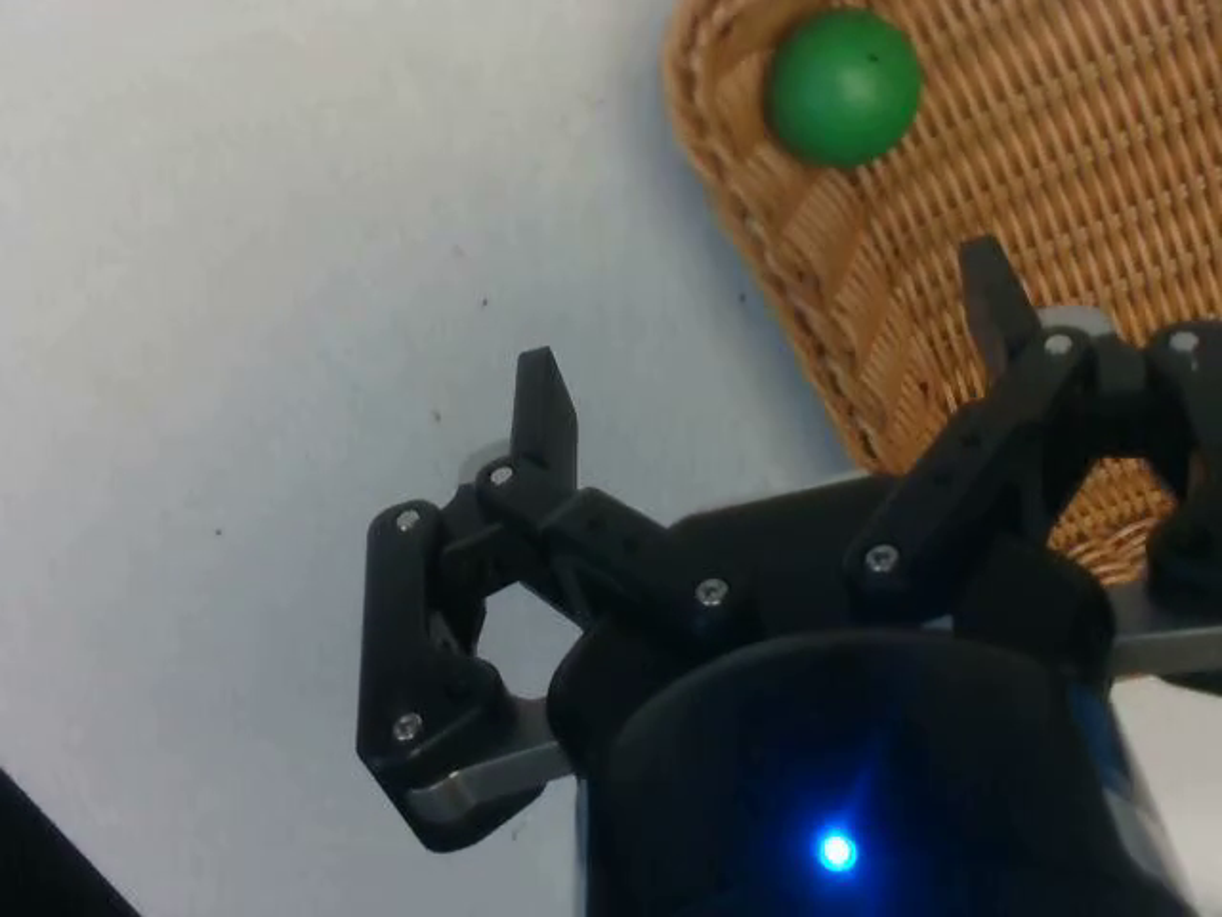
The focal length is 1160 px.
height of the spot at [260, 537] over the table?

0 millimeters.

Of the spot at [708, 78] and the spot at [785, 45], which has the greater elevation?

The spot at [708, 78].

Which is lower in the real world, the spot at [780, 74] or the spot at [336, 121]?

The spot at [336, 121].

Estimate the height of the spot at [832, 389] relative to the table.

48 millimeters.

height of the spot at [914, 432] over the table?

32 millimeters.

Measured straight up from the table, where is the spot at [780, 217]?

40 millimeters.

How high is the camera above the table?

375 millimeters.

